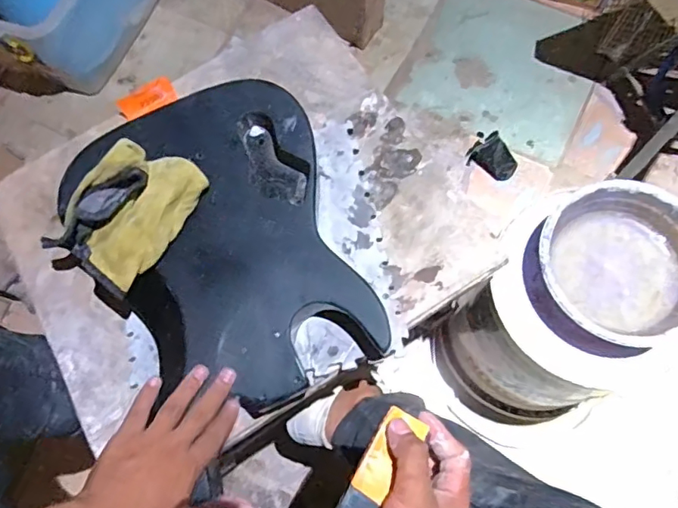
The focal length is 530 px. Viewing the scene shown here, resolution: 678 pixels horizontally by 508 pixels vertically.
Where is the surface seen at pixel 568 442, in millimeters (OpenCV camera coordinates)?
(413, 339, 950)

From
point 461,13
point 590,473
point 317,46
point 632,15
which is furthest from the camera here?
point 461,13

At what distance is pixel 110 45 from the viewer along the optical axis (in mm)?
1184

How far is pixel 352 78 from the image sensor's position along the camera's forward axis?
699mm

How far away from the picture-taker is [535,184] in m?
1.088

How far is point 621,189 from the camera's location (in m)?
0.664

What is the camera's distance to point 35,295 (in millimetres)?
633

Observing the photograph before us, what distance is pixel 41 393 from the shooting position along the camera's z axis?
575mm

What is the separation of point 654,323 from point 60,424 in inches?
27.45

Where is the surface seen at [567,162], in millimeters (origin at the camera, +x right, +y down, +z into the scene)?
(476, -192, 1103)

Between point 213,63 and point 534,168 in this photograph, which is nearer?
point 213,63

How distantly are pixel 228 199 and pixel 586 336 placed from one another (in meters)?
0.443

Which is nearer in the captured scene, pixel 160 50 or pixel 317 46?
pixel 317 46

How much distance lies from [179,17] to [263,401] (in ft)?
3.530

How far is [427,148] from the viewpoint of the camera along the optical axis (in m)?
1.121

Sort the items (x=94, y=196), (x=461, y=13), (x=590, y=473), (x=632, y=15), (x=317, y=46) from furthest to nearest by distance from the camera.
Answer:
(x=461, y=13)
(x=632, y=15)
(x=590, y=473)
(x=317, y=46)
(x=94, y=196)

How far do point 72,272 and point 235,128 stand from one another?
26.0cm

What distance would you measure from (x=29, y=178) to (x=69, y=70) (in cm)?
56.0

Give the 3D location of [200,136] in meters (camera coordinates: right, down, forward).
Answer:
(-0.160, -0.136, 0.610)

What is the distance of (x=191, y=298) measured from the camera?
22.25 inches

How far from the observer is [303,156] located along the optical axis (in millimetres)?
605

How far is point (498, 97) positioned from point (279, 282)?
2.716 feet

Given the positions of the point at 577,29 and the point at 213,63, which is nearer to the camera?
the point at 213,63
